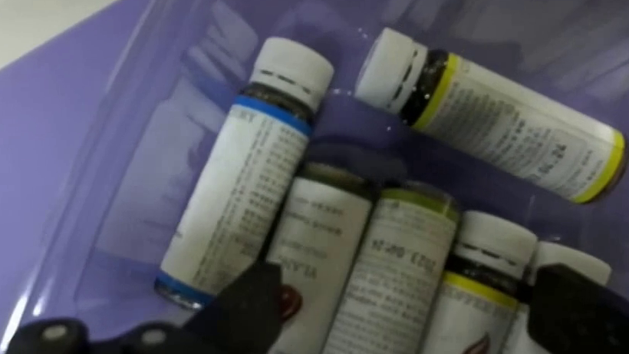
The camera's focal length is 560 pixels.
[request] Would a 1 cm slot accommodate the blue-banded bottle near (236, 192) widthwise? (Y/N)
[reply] N
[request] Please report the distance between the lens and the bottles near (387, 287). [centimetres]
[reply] 15.0 cm
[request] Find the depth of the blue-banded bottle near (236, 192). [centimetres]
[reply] 15.1 cm
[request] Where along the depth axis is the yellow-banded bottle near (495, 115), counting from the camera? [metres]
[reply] 0.158 m
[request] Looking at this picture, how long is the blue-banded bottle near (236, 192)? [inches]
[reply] 3.1 in
